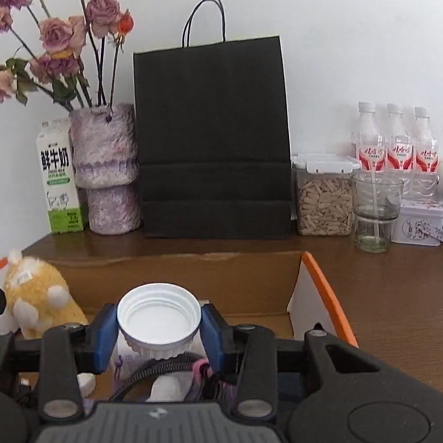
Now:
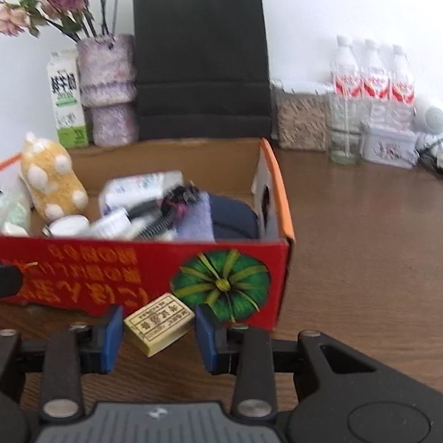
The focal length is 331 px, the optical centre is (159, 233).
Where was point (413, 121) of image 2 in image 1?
[436, 190]
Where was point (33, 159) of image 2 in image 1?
[20, 292]
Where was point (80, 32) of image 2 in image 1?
[73, 100]
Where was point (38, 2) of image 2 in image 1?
[26, 63]
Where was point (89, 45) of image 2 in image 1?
[83, 117]
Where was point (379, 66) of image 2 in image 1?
[402, 133]
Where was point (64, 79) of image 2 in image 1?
[55, 154]
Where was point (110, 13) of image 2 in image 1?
[108, 80]
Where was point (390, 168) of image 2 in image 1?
[418, 248]
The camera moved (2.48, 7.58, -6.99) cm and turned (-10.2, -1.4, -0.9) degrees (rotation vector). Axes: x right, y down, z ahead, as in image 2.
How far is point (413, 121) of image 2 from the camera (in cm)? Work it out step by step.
In image 1: (436, 190)
Lens distortion: too large to triangulate
Estimated depth ≈ 49.5 cm
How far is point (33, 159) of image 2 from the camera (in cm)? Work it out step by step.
In image 1: (20, 292)
Lens distortion: too large to triangulate
Estimated depth ≈ 31.5 cm
